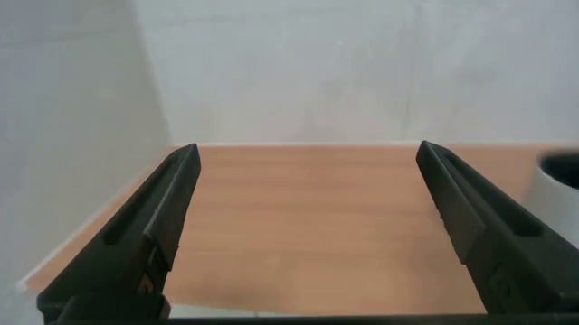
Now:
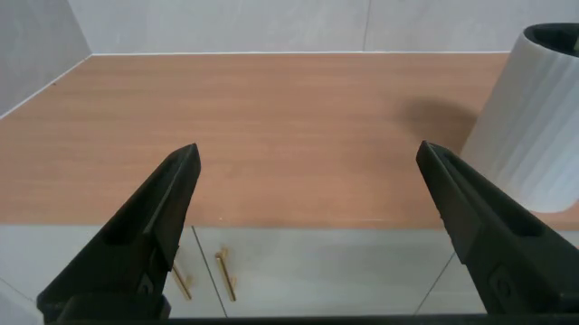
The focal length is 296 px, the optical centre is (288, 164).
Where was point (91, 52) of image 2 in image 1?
[171, 140]
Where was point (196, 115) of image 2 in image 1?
[257, 203]
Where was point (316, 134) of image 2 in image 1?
[360, 226]
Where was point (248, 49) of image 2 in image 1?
[299, 138]
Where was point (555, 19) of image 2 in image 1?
out of view
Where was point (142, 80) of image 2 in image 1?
[212, 168]
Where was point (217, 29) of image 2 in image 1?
[274, 123]
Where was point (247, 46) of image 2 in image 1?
[298, 136]
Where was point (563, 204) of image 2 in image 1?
out of view
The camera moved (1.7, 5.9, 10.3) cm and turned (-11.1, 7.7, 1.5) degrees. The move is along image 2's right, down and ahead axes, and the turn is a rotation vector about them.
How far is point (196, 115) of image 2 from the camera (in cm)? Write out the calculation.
In image 1: (257, 203)
Lens distortion: small
Corrected for the turn = (257, 203) rotated by (11.1, -7.7, -1.5) degrees = (217, 147)
Parallax in y = 147 - 115 = 32 px
Pixels from centre = 147 - 164 = -17 px
Depth = (focal length * move down - pixels from centre * move ahead) / parallax = (296 * 5.9 - (-17) * 10.3) / 32 = (1746.4 - (-175.1)) / 32 = 1921.5 / 32 = 60.0 cm
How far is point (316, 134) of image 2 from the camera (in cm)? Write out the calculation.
In image 1: (360, 226)
Lens distortion: small
Corrected for the turn = (360, 226) rotated by (11.1, -7.7, -1.5) degrees = (319, 166)
Parallax in y = 166 - 134 = 32 px
Pixels from centre = 166 - 164 = 2 px
Depth = (focal length * move down - pixels from centre * move ahead) / parallax = (296 * 5.9 - 2 * 10.3) / 32 = (1746.4 - 20.6) / 32 = 1725.8 / 32 = 53.9 cm
